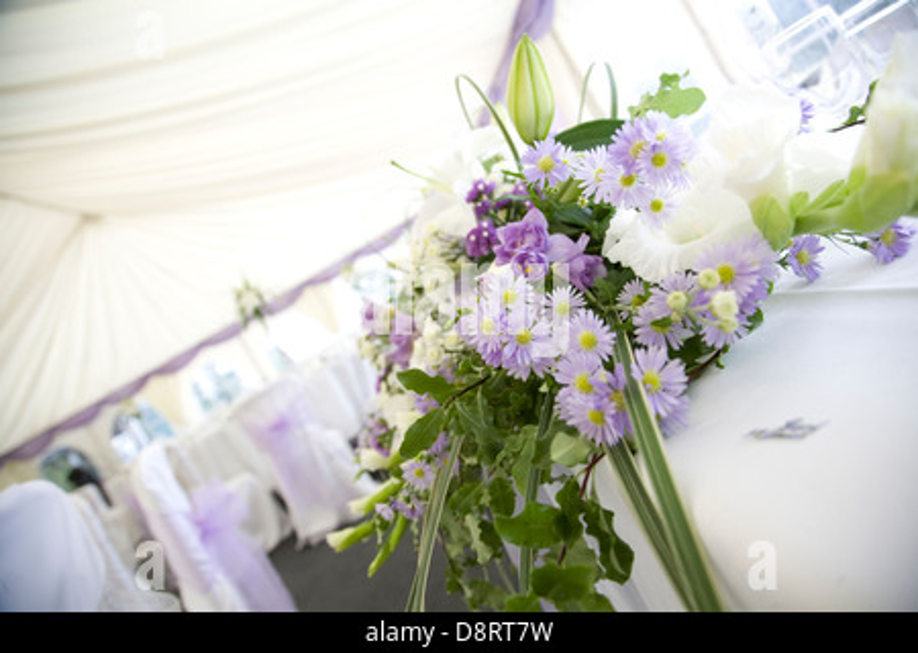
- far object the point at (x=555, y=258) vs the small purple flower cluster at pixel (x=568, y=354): point at (x=555, y=258)
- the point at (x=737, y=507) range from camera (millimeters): 379
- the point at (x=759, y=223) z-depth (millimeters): 441
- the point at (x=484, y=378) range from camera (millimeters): 551
